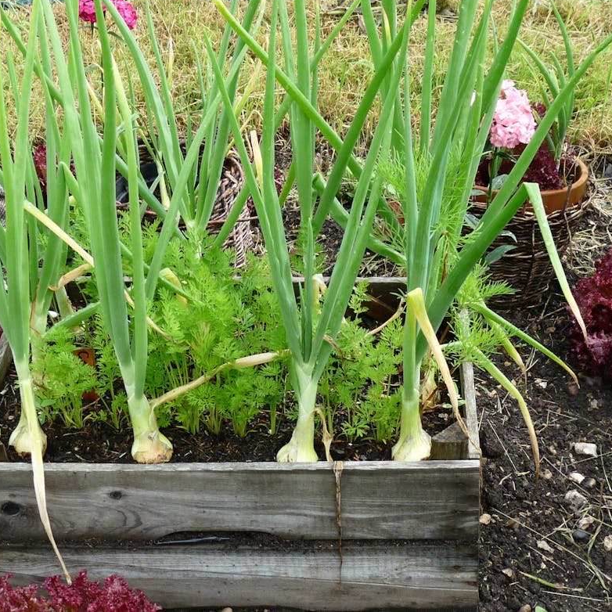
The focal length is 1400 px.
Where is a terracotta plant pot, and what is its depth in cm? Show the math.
Position in the image: (530, 240)
Edges: (495, 304), (583, 161)
Size in pixels = √((583 − 495)² + (304 − 161)²) = 168 px
Actual size ≈ 20.6 cm
Distance from the camera = focal length × actual size / size in pixels = 1400 × 20.6 / 168 = 171.7 cm
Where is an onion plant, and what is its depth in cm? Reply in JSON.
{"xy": [5, 168], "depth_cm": 115.2}
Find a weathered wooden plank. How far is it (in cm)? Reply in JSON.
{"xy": [225, 501], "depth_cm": 125.8}
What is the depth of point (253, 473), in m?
1.24
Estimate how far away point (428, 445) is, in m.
1.26
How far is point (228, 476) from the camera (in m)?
1.24
